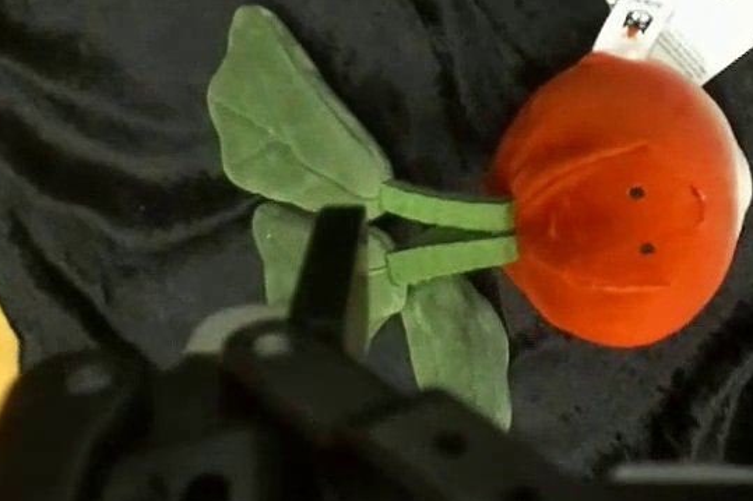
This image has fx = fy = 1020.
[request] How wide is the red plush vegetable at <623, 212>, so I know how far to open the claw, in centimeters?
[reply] 7.1 cm.
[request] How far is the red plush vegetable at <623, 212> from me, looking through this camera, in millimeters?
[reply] 272 mm.
